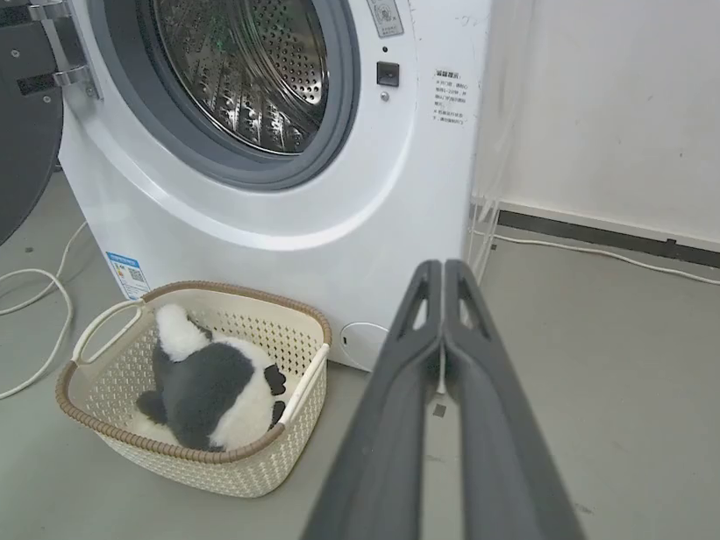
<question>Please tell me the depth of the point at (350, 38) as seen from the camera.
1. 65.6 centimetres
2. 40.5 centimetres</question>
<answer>2</answer>
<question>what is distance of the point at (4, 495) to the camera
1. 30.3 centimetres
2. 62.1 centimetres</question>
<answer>2</answer>
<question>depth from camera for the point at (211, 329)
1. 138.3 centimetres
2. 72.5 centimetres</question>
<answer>2</answer>
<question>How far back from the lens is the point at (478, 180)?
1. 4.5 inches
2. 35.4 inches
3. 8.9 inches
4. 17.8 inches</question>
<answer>4</answer>
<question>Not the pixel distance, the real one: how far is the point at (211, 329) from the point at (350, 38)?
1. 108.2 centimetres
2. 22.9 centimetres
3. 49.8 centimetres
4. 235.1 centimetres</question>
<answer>3</answer>
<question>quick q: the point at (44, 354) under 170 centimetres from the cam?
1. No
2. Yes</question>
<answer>2</answer>
